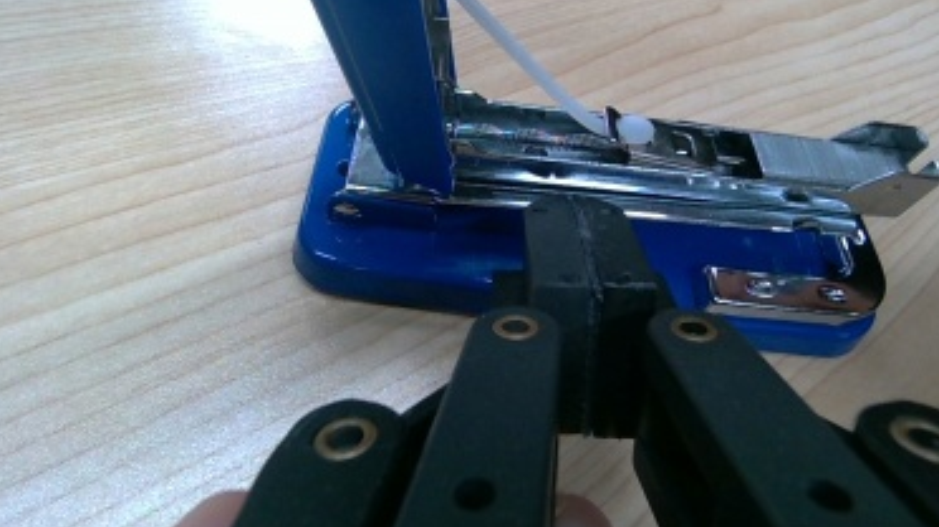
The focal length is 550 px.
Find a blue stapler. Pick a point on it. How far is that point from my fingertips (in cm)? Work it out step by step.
Where the fingertips would meet: pixel (561, 271), depth ≈ 11.4 cm
Blue stapler: pixel (743, 202), depth ≈ 11.4 cm
Ahead = object depth − fingertip depth = 11.4 − 11.4 = 0.0 cm
Right of the fingertips ≈ 3.8 cm
Down from the fingertips ≈ -1.4 cm
Straight-line distance = √(ahead² + right² + down²) = √(0.0² + 3.8² + (-1.4)²) = 4.0 cm
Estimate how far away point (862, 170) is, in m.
0.117
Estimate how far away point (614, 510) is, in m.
0.101
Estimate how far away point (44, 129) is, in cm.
12.0
